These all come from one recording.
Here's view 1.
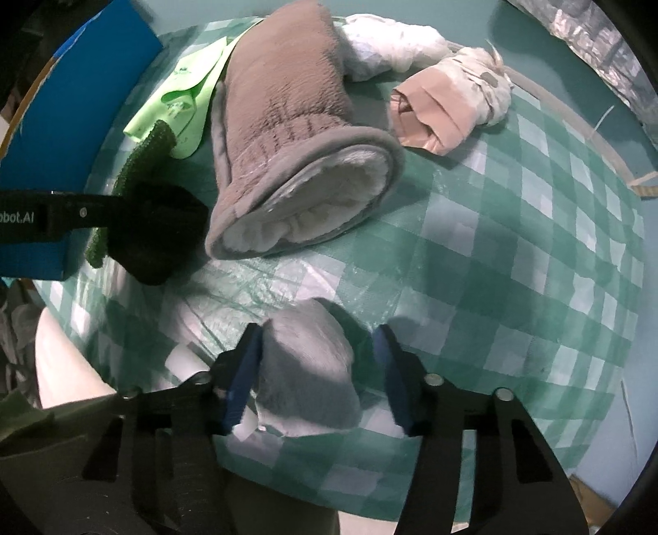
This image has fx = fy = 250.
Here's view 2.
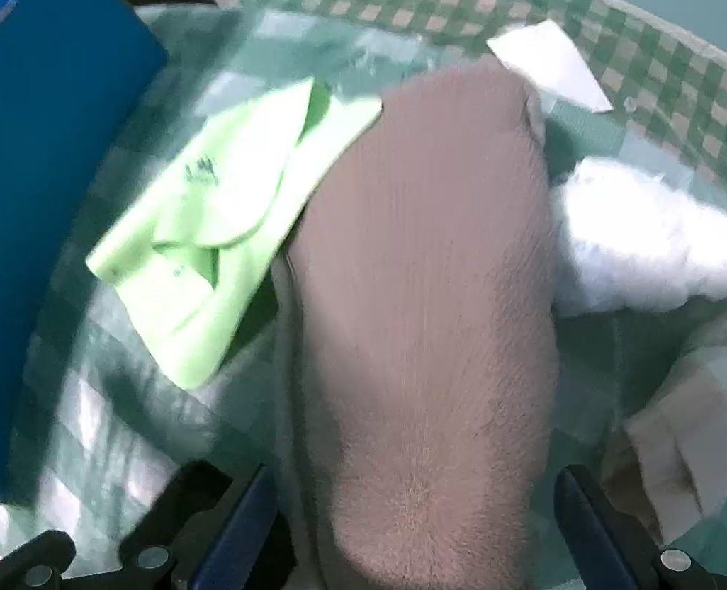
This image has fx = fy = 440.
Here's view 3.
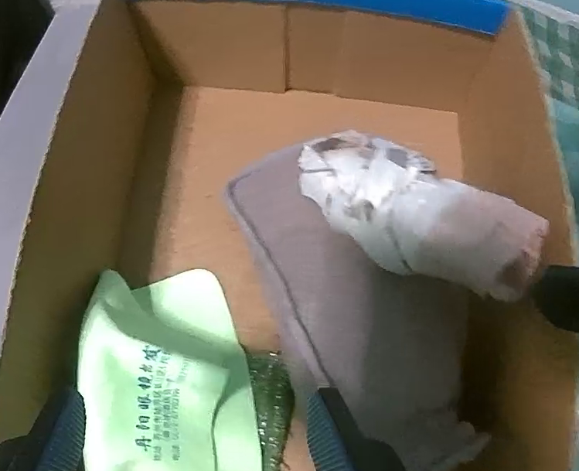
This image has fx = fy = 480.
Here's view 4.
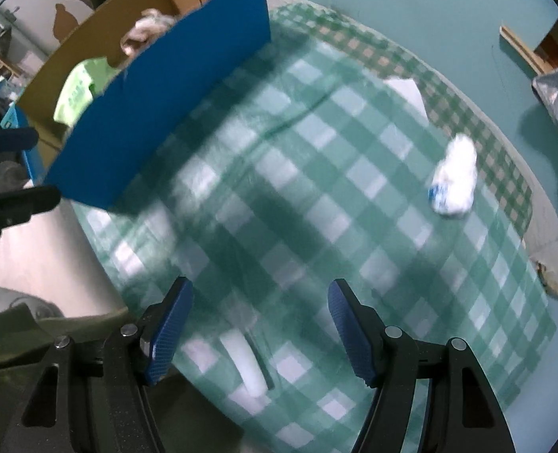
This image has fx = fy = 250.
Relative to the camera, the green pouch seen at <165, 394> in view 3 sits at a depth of 21.5cm.
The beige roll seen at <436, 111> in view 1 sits 10.9cm from the camera.
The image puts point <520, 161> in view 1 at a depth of 13.4cm.
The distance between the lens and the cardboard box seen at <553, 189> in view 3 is 19.4cm.
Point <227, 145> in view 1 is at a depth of 10.1cm.
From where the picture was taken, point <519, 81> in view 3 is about 22.5cm away.
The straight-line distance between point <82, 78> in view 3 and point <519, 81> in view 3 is 22.5cm.
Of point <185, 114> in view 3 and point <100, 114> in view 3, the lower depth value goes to point <100, 114> in view 3.
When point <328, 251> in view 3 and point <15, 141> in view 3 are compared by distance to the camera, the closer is point <328, 251> in view 3.
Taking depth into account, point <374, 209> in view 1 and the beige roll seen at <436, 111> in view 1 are 6.8cm apart.
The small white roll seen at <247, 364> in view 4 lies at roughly 19.6cm from the camera.
